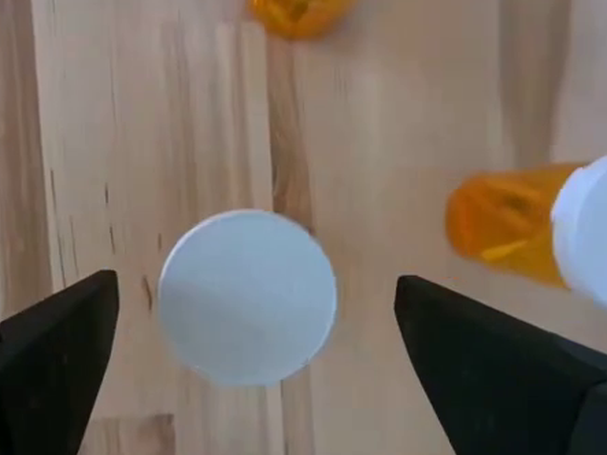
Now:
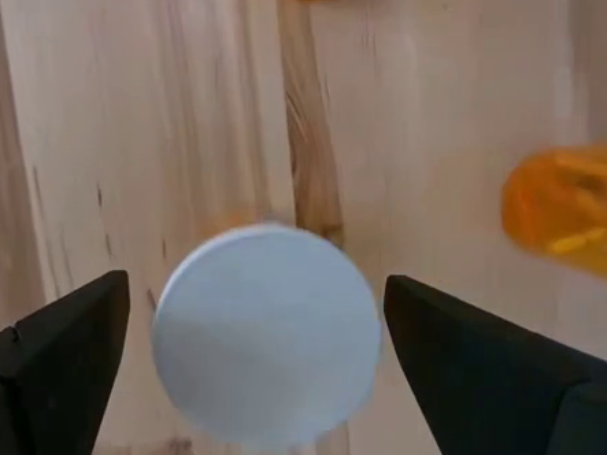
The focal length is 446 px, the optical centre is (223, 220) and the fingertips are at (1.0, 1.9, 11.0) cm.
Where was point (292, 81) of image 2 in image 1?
[276, 107]
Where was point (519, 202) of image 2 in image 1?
[460, 216]
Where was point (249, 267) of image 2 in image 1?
[238, 244]
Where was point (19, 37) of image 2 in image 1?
[48, 58]
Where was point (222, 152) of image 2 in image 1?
[214, 164]
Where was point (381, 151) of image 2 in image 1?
[348, 170]
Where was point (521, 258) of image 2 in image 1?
[460, 263]
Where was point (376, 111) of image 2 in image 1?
[344, 136]
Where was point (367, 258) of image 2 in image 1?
[333, 259]
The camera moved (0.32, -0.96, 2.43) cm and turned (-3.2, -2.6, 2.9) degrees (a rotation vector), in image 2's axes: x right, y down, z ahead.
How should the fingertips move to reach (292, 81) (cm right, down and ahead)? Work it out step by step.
Match in image 1: (276, 107)
Lens distortion: small
With the camera's turn undone = (276, 107) rotated by (3.2, 2.6, -2.9) degrees = (291, 76)
Parallax in y = 76 − 81 = -5 px, too small to triangulate
Estimated depth ≈ 14.3 cm
Right of the camera = (x − centre x) × depth / focal length = (292 − 223) × 14.3 / 446 = 2.2 cm
Down from the camera = (y − centre y) × depth / focal length = (81 − 220) × 14.3 / 446 = -4.5 cm
Offset = (right, down, depth) − fingertips = (2.2, -4.5, 14.3) − (1.0, 1.9, 11.0) = (1.2, -6.4, 3.3) cm
Between the fingers? no
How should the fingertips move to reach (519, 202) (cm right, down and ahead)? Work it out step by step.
Match in image 1: (460, 216)
Lens distortion: small
With the camera's turn undone = (460, 216) rotated by (3.2, 2.6, -2.9) degrees = (486, 178)
Parallax in x = 486 − 519 = -33 px
Pixels from centre = 486 − 223 = 263 px
Depth = (focal length × move right − pixels from centre × move ahead) / parallax = (446 × 0.32 − 263 × 2.43) / (-33) = (142.72 − 639.09) / (-33) = -496.37 / (-33) = 15.0 cm
Right of the camera = (x − centre x) × depth / focal length = (519 − 223) × 15.0 / 446 = 10.0 cm
Down from the camera = (y − centre y) × depth / focal length = (202 − 220) × 15.0 / 446 = -0.6 cm
Offset = (right, down, depth) − fingertips = (10.0, -0.6, 15.0) − (1.0, 1.9, 11.0) = (9.0, -2.5, 4.0) cm
Between the fingers? no
